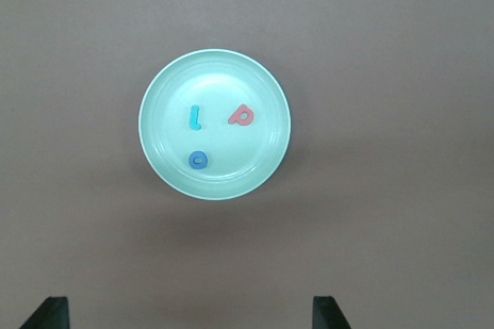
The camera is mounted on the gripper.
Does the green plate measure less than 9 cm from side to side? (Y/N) N
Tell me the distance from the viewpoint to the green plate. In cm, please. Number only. 55.3
